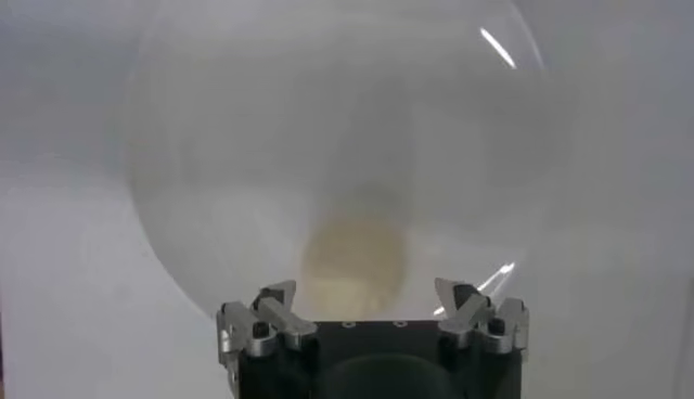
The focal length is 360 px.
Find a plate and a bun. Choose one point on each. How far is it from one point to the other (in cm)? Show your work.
Plate: at (271, 141), depth ≈ 26.3 cm
Bun: at (352, 260), depth ≈ 28.4 cm
Gap in the image plane ≈ 10.8 cm
Depth gap = 28.4 − 26.3 = 2.1 cm
Total distance = √(gap in the image plane² + depth gap²) = √(10.8² + 2.1²) = 11.0 cm
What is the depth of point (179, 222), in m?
0.261
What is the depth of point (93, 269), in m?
0.258
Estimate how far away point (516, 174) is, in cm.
29.4
